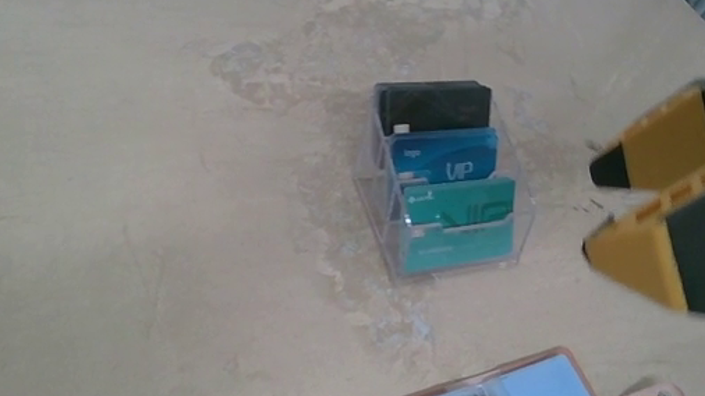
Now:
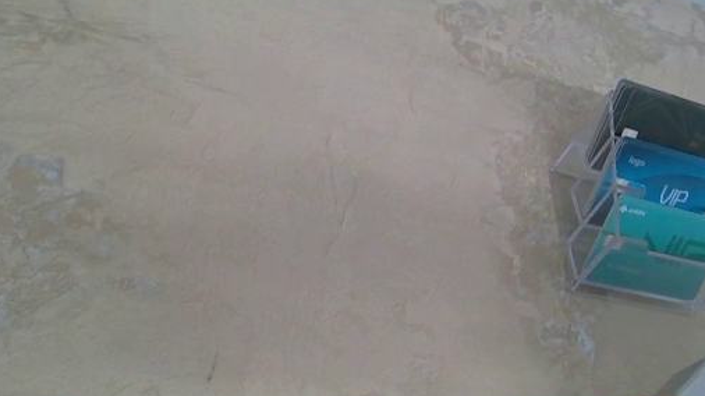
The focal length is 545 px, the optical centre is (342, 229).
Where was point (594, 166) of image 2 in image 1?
[380, 167]
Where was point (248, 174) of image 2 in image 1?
[50, 291]
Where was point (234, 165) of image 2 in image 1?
[34, 287]
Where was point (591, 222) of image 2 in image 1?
[392, 218]
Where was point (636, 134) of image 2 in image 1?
[407, 127]
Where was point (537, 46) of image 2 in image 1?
[318, 65]
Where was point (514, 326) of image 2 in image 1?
[349, 339]
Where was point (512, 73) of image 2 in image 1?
[298, 99]
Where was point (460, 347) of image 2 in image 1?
[300, 379]
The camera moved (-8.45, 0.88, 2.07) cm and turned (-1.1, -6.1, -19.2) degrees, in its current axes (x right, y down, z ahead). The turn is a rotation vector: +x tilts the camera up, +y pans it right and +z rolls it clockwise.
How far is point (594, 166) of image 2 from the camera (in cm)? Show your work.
Match in image 1: (380, 167)
Lens distortion: small
Without the rotation = (380, 167) rotated by (1.1, 6.1, 19.2) degrees = (459, 182)
Parallax in x = 459 − 594 = -135 px
Pixels from centre = 459 − 342 = 117 px
Depth = (focal length × move right − pixels from centre × move ahead) ÷ parallax = (545 × (-8.45) − 117 × 2.07) ÷ (-135) = (-4605.25 − 242.19) ÷ (-135) = -4847.44 ÷ (-135) = 35.9 cm
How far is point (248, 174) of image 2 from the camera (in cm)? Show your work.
Match in image 1: (50, 291)
Lens distortion: small
Without the rotation = (50, 291) rotated by (1.1, 6.1, 19.2) degrees = (118, 193)
Parallax in x = 118 − 248 = -130 px
Pixels from centre = 118 − 342 = -224 px
Depth = (focal length × move right − pixels from centre × move ahead) ÷ parallax = (545 × (-8.45) − (-224) × 2.07) ÷ (-130) = (-4605.25 − (-463.68)) ÷ (-130) = -4141.57 ÷ (-130) = 31.9 cm
